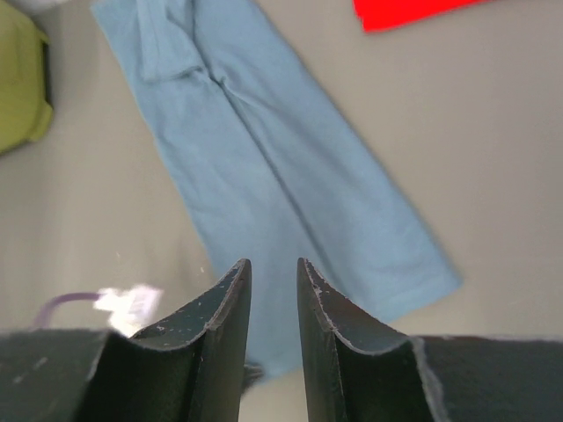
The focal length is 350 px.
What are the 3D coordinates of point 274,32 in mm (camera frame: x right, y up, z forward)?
(-9, 238, 448)

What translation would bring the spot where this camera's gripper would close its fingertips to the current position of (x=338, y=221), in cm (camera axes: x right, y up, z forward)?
(6.8, 1.2, 24.1)

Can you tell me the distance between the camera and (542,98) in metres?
0.33

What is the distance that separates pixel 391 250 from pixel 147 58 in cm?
44.8

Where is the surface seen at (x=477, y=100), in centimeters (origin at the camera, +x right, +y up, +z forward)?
(20.2, 11.7, 35.2)

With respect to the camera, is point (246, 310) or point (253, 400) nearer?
point (246, 310)

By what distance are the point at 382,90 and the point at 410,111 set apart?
0.135ft

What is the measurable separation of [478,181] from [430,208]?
53mm

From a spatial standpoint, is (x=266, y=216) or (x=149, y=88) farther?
(x=149, y=88)

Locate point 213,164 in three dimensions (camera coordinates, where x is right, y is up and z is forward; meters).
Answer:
(-0.089, 0.065, 0.453)

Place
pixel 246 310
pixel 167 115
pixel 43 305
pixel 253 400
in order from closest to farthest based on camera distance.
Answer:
pixel 246 310
pixel 253 400
pixel 167 115
pixel 43 305

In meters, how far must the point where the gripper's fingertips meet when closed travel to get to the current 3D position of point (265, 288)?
0.28

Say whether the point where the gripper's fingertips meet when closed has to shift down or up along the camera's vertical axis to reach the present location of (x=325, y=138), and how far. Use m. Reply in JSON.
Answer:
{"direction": "up", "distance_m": 0.109}

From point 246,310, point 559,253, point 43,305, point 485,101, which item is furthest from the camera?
point 43,305

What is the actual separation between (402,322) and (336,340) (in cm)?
32.6

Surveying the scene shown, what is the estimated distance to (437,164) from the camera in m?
0.36

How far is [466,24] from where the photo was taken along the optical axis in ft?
1.20

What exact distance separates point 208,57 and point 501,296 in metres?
0.46

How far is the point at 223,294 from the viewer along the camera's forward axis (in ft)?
0.32

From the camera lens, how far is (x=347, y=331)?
0.07 m

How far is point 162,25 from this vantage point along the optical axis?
20.21 inches

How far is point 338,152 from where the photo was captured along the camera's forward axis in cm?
39.8

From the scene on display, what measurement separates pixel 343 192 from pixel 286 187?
0.07m

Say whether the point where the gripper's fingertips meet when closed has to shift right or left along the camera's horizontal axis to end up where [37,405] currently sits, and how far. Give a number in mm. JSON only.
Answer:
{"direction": "left", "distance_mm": 17}

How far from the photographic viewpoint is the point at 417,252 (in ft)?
1.17

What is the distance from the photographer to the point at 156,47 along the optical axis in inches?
20.23
